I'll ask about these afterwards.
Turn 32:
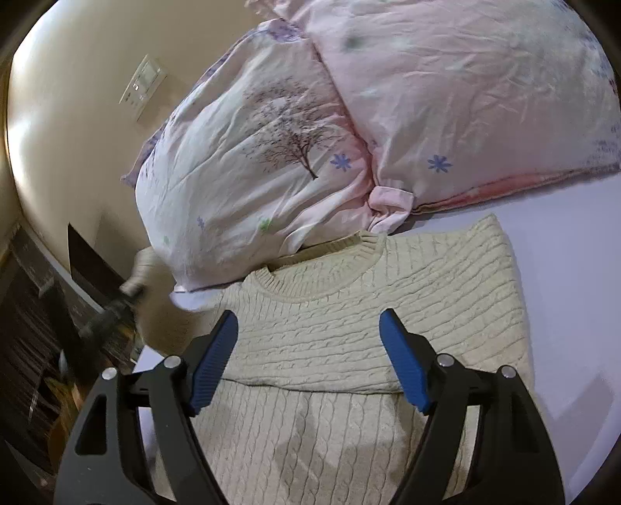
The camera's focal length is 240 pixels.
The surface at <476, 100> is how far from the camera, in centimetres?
14.4cm.
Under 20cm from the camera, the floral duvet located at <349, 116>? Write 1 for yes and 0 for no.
0
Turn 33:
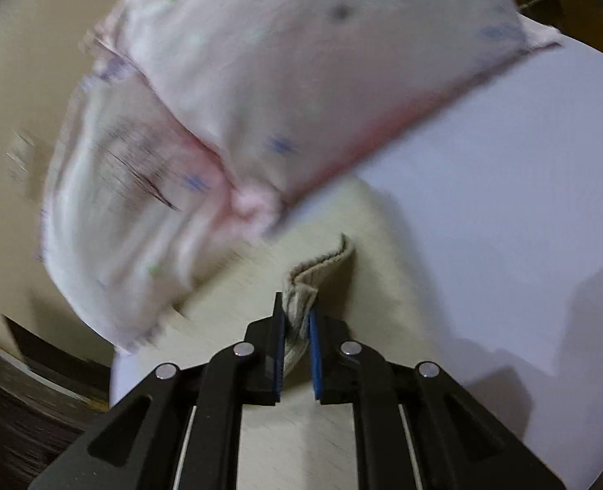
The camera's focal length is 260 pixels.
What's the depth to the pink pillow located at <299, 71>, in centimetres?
16.9cm.
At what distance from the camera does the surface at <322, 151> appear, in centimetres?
23.2cm.
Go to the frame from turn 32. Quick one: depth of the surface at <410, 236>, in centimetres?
26.9cm.
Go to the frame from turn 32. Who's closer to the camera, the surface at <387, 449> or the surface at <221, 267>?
The surface at <387, 449>.
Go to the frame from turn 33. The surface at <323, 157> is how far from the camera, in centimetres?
23.8cm.
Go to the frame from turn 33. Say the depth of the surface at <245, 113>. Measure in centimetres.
19.8cm.
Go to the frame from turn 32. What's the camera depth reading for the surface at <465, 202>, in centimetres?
23.7cm.
